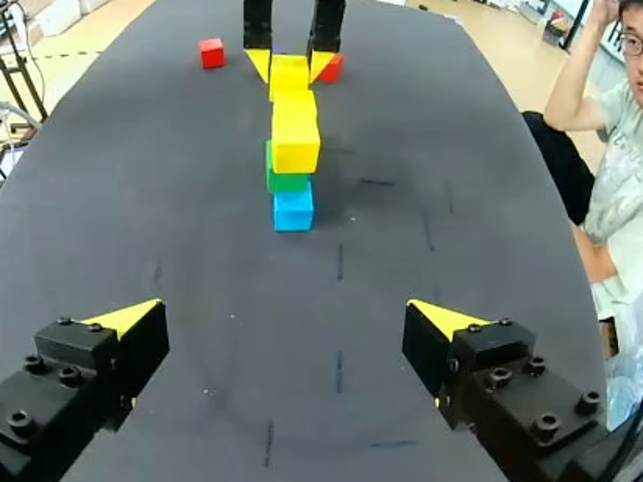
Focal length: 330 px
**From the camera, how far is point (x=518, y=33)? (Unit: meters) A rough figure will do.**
About 2.38 m from the camera.

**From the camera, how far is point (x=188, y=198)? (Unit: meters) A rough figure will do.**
About 0.28 m from the camera.

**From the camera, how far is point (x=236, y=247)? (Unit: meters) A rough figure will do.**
About 0.26 m from the camera.

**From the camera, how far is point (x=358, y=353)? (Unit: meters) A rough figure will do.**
About 0.23 m from the camera.

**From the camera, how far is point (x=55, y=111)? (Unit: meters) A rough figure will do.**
About 0.31 m from the camera.

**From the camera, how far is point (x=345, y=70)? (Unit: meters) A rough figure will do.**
About 0.41 m from the camera.

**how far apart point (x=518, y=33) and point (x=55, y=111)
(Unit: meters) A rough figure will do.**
I get 3.65 m.

